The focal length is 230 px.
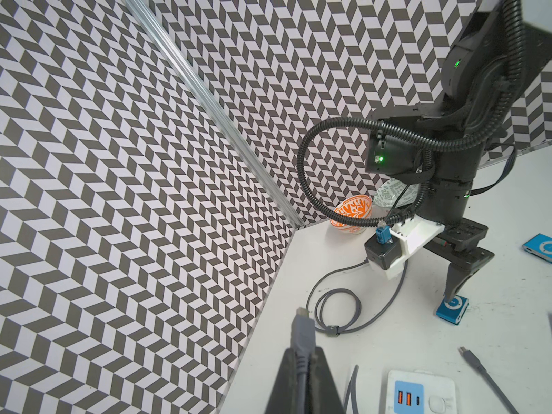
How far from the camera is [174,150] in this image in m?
0.588

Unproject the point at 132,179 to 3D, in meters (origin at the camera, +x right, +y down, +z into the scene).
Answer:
(-0.289, -0.050, 0.501)

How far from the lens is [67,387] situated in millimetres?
349

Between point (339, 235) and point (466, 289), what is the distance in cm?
31.9

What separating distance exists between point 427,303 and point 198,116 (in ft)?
2.200

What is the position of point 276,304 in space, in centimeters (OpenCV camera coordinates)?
(0.5, 23.8, 58.5)

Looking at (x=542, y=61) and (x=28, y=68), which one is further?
(x=28, y=68)

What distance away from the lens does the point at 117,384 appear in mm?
386

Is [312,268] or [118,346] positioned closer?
[118,346]

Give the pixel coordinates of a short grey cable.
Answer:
(300, 340)

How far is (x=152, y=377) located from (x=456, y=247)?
1.723ft

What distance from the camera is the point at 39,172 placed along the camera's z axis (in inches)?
15.87

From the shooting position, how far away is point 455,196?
0.799 feet

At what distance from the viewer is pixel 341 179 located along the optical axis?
0.696 metres

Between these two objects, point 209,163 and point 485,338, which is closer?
point 485,338

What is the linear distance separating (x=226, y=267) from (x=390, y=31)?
0.605m

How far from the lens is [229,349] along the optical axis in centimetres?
53.8

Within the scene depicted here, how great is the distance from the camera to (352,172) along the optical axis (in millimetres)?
667
